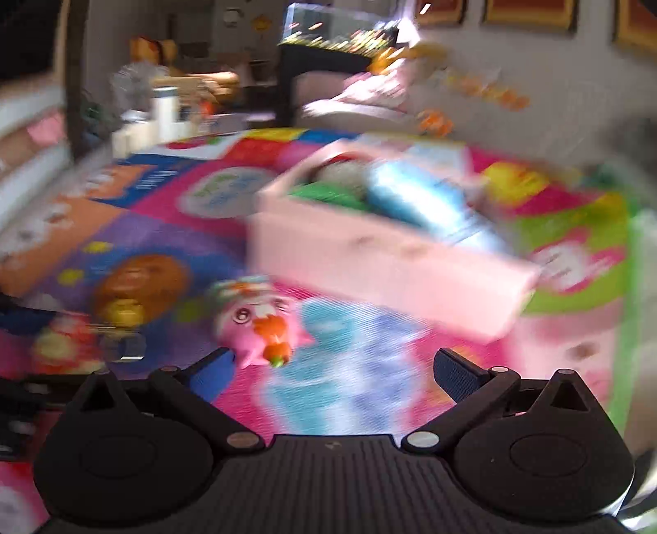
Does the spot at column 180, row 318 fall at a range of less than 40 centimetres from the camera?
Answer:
yes
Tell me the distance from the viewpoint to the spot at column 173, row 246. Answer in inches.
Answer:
Roughly 9.6 inches from the viewpoint.
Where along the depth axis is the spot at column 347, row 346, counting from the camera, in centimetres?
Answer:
The spot at column 347, row 346 sits about 19.1 centimetres away.
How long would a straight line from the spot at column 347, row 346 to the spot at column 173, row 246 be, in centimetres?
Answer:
I'd say 17.4 centimetres.
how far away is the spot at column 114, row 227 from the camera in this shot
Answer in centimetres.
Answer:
Estimated at 25.3 centimetres.
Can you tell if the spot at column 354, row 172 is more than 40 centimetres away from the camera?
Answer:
no
